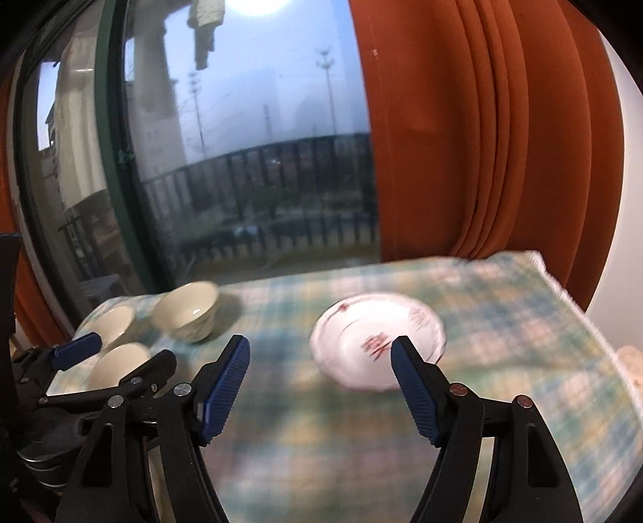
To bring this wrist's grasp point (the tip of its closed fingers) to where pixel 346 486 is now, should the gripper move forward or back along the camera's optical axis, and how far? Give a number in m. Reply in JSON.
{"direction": "forward", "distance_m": 0.043}

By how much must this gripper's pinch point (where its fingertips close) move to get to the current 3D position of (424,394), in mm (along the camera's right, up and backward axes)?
(35, -4, 56)

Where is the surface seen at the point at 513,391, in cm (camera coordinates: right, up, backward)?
(23.9, -14.2, -21.0)

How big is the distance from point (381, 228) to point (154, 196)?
63.0cm

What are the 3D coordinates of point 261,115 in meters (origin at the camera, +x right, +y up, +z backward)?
(-0.137, 0.377, -0.483)

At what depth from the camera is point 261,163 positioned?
0.55 meters

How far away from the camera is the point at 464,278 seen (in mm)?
422

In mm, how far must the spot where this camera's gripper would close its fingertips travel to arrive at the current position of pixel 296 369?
205

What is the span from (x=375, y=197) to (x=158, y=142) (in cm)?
61.2

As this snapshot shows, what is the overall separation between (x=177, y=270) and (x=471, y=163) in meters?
0.84

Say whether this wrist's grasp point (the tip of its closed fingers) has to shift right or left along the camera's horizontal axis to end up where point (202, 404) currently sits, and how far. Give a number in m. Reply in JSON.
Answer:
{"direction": "left", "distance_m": 0.039}

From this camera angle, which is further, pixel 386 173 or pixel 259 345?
pixel 386 173

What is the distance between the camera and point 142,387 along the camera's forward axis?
0.277 ft

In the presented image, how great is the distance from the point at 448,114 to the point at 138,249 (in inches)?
32.66

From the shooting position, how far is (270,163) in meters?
0.55

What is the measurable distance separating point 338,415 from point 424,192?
0.40 m

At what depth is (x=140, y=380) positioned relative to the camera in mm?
88

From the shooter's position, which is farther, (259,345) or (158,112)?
(158,112)

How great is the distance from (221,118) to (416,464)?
0.72 m

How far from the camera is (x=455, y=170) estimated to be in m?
0.36

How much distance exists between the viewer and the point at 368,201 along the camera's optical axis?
60.3cm

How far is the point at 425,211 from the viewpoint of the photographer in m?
0.44

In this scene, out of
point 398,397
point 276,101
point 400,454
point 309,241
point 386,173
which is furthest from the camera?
point 309,241

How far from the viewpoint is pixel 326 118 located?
491mm

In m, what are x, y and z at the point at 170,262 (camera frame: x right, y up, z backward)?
(-0.484, 0.044, -0.702)

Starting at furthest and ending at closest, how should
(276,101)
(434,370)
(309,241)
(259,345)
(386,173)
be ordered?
(309,241)
(276,101)
(386,173)
(259,345)
(434,370)

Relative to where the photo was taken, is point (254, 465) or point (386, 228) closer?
point (254, 465)
